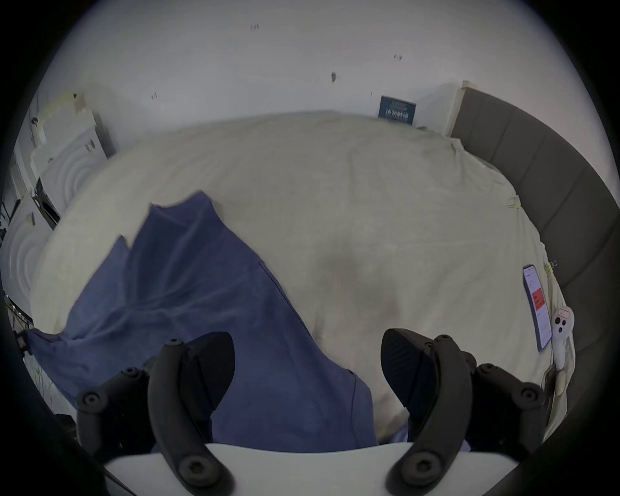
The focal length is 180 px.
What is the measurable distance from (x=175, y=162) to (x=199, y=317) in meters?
0.45

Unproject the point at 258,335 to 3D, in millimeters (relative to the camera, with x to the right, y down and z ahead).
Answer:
(-47, 79, 151)

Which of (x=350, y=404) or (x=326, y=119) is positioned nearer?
(x=350, y=404)

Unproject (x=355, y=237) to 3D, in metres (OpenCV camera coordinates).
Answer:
(0.055, -0.014, 0.223)

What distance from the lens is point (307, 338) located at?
149 mm

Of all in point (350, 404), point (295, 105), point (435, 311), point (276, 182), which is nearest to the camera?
point (350, 404)

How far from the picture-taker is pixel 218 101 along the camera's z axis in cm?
63.3

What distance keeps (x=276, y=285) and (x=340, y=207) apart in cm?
14.5

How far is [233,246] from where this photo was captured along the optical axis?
0.21 meters

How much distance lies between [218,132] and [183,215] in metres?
0.46

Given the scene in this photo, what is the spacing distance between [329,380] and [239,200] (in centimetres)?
26.2

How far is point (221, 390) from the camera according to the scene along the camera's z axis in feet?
0.23

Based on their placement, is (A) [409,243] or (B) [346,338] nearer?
(B) [346,338]

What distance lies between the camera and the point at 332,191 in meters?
0.28

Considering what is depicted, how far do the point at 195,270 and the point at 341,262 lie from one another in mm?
171

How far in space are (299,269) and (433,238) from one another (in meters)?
0.19

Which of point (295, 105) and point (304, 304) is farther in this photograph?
point (295, 105)

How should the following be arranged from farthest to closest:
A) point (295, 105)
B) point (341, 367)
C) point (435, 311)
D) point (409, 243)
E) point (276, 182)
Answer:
point (295, 105), point (276, 182), point (409, 243), point (435, 311), point (341, 367)

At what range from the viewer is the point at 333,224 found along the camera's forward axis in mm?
236

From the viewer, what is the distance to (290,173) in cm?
30.9

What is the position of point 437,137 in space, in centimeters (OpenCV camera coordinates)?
(50.0, -43.7, 52.1)

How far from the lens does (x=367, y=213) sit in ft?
0.81

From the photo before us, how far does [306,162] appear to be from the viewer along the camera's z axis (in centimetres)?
33.3
